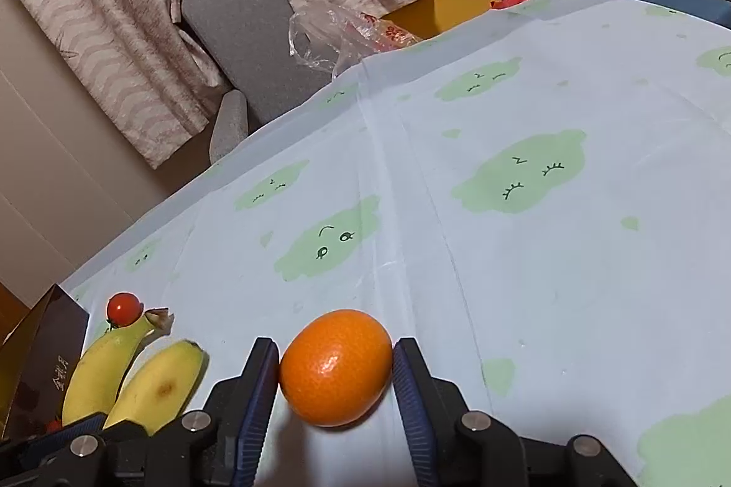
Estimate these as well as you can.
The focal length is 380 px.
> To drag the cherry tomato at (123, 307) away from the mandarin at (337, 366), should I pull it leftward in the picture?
yes
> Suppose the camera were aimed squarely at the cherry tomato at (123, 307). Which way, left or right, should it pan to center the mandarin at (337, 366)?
right
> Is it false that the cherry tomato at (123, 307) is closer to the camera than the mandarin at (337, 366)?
yes
